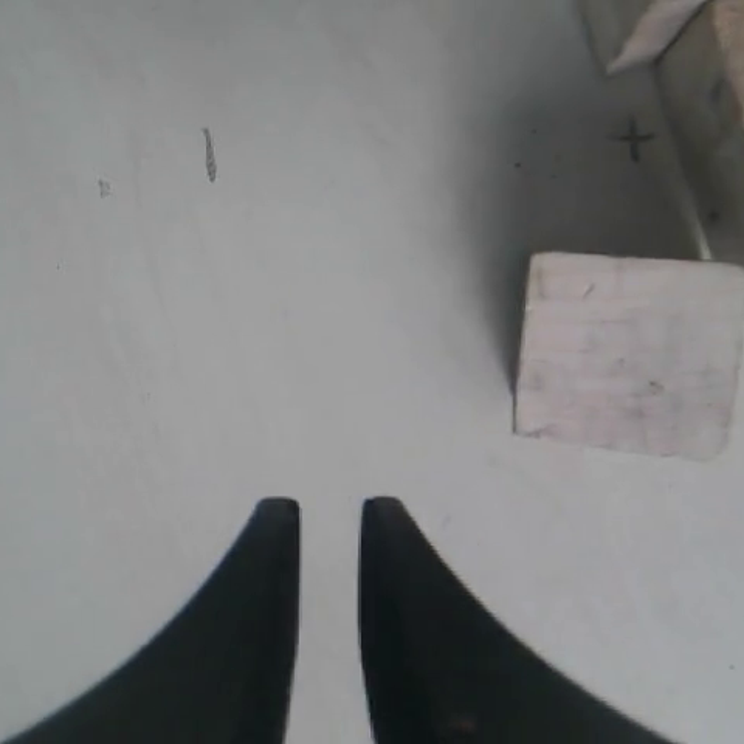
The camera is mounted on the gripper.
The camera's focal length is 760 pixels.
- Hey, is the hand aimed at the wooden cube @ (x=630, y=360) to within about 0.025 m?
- No.
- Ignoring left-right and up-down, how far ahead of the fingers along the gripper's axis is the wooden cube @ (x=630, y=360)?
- 4 cm.
